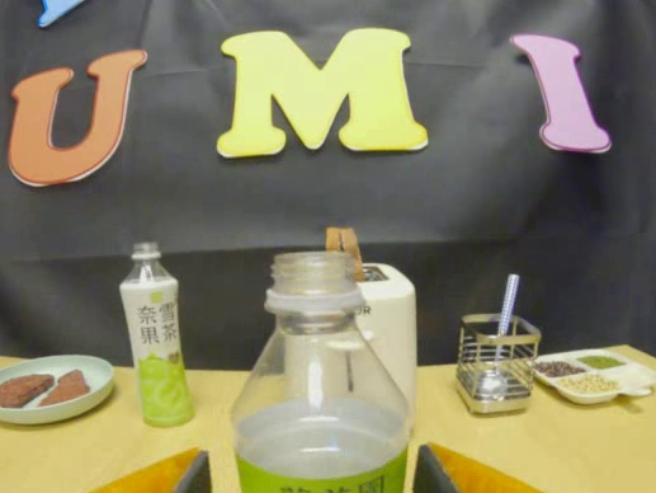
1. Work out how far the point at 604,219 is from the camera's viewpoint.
~620 mm
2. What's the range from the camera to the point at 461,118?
~632 mm
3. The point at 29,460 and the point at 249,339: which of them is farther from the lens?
the point at 249,339
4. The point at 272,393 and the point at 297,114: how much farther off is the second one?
~506 mm
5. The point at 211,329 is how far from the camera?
~607 mm
